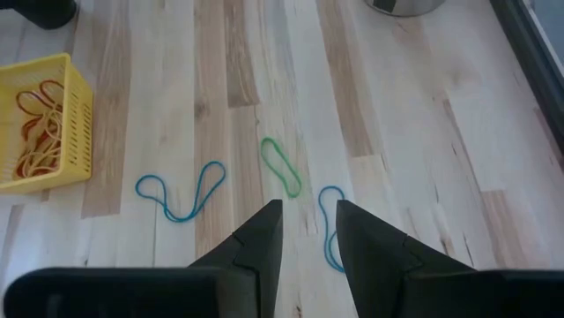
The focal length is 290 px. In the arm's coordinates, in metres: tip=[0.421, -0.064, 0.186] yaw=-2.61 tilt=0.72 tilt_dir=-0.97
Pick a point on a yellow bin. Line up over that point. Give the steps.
Yellow bin: at (22, 76)
Spot straight below the gripper: (307, 247)
Error right in the picture: about -0.334 m
Error up in the picture: about 0.193 m
Picture right, in the arm's axes = (cos(yaw), sin(yaw)) = (cos(-2.61), sin(-2.61)) = (-0.862, -0.507)
Picture up, in the arm's axes = (-sin(yaw), cos(yaw)) = (0.507, -0.862)
Move = error right * picture right + error up * picture up = -0.334 * (-0.862, -0.507) + 0.193 * (0.507, -0.862) = (0.386, 0.003) m
Goal = tip + move = (0.421, -0.064) + (0.386, 0.003) = (0.807, -0.061) m
Distance to move = sqrt(0.386^2 + 0.003^2) = 0.386 m
Lined up before the move (within 0.02 m)? 0.386 >= 0.02, so no
